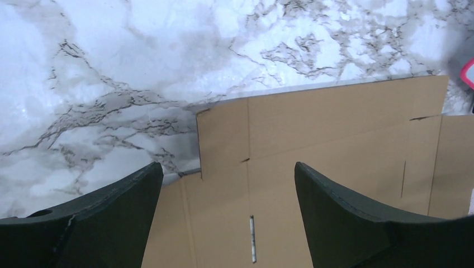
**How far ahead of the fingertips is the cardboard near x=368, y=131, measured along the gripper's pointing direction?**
about 11.2 cm

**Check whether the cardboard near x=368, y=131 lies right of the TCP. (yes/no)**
yes

